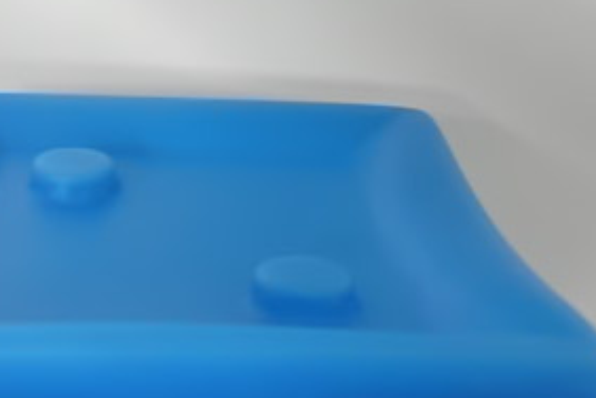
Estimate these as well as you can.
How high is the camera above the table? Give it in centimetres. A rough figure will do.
Approximately 12 cm.
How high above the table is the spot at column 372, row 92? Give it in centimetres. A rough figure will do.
Approximately 0 cm.
